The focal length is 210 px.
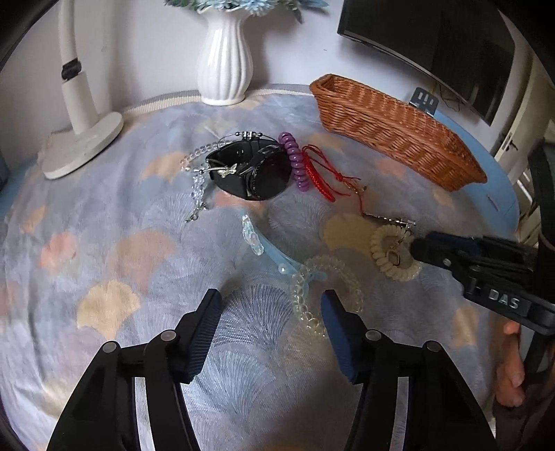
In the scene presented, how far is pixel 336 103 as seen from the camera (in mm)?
215

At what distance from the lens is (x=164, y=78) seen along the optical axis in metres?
0.278

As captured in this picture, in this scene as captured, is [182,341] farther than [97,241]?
No

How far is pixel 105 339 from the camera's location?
0.308 feet

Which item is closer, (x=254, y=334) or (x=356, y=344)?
(x=356, y=344)

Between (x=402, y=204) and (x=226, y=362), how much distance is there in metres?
0.219

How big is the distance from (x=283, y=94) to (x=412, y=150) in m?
0.248

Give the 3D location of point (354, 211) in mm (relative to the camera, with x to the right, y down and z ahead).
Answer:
(74, -23, 183)

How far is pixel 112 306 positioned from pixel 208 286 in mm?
72

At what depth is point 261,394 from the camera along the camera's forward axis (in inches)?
3.69

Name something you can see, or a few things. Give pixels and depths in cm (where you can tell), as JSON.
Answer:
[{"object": "dark monitor", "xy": [433, 45]}, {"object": "scallop-patterned cloth", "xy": [121, 277], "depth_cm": 12.1}, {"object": "white ribbed vase", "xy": [224, 66], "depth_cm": 22.8}]

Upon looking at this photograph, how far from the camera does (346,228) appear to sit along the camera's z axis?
170 mm

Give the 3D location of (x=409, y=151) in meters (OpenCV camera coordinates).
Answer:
(0.186, -0.115, 0.230)

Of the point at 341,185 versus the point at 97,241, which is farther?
the point at 341,185

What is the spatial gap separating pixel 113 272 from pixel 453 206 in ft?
1.294

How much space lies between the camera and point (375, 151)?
262mm

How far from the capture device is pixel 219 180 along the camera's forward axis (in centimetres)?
16.4

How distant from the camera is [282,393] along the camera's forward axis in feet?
0.313
